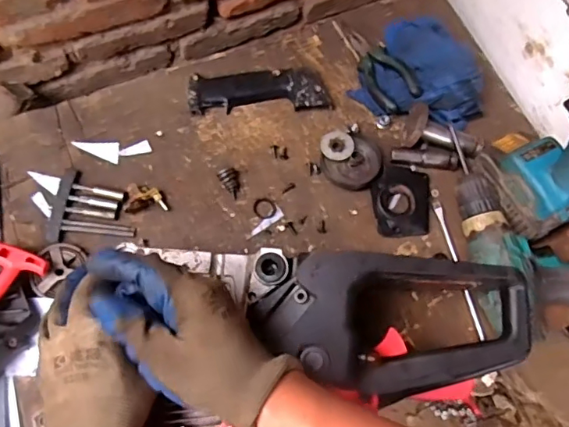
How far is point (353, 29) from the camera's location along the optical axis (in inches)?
28.49

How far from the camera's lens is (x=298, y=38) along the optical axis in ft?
2.330

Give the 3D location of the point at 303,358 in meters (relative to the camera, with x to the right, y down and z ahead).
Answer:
(0.014, 0.116, 0.420)

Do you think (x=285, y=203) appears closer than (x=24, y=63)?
Yes

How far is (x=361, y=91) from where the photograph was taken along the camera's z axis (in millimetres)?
684

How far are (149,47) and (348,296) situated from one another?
62.7cm

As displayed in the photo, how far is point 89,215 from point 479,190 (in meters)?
0.443

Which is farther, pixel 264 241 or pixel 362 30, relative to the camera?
pixel 362 30

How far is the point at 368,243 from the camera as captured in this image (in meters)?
0.612

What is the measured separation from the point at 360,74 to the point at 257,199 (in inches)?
8.74

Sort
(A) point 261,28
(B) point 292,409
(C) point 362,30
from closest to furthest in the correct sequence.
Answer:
(B) point 292,409 → (C) point 362,30 → (A) point 261,28

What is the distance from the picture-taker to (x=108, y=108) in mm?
645

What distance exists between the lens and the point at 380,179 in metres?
0.633

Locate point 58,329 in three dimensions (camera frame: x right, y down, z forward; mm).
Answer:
(-177, 91, 396)

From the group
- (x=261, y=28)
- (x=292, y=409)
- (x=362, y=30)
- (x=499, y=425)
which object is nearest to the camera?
(x=292, y=409)

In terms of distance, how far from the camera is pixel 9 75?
2.522ft

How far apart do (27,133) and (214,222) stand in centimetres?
25.8

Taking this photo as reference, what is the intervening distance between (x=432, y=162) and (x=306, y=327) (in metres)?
0.305

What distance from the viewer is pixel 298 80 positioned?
0.664 m

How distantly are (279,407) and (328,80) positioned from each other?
0.470 meters

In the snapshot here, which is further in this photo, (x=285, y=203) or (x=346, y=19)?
(x=346, y=19)

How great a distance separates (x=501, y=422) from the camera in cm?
137.0

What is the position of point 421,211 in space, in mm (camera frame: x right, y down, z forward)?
(159, -2, 624)
